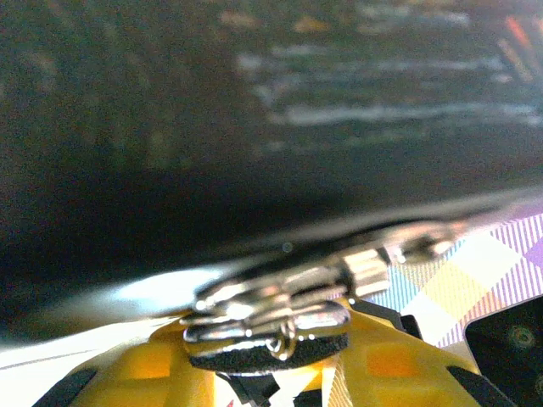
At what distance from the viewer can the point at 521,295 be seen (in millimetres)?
609

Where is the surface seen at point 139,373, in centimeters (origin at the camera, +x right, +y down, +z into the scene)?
(-2.5, 3.3, 6.5)

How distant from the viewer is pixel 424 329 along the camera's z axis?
692 millimetres

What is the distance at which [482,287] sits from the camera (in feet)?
2.118

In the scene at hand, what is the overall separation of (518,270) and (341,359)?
0.721m

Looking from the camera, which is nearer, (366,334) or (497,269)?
(366,334)

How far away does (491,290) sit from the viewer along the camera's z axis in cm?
63.6

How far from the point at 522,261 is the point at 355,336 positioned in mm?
713

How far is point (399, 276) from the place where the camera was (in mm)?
737

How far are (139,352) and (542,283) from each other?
29.56 inches

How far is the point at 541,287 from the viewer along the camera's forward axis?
0.595 m

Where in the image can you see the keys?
[280,315]

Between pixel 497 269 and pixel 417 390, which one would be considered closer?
pixel 417 390

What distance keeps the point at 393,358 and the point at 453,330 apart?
2.370 ft

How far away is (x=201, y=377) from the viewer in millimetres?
62

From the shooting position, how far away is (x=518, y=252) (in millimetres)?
621

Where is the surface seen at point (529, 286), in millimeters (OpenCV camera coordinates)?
(483, 150, 604)
